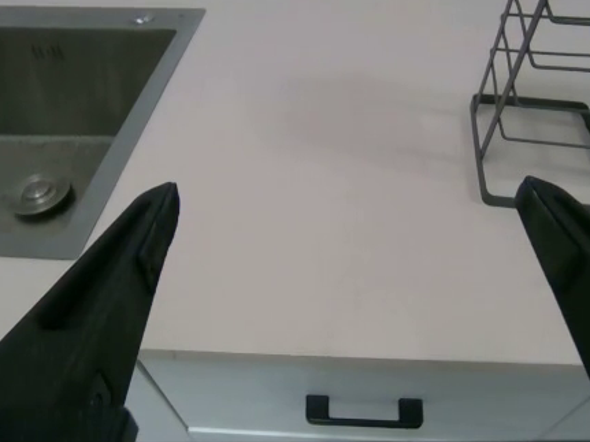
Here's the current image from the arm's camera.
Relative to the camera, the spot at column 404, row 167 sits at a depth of 39.4 centimeters.
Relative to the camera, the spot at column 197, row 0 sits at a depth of 64.3 centimeters.
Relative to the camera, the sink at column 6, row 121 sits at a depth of 69.4 centimeters.
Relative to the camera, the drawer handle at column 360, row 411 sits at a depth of 38.2 centimeters.
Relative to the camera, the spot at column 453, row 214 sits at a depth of 35.6 centimeters.
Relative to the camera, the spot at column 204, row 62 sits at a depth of 52.6 centimeters.
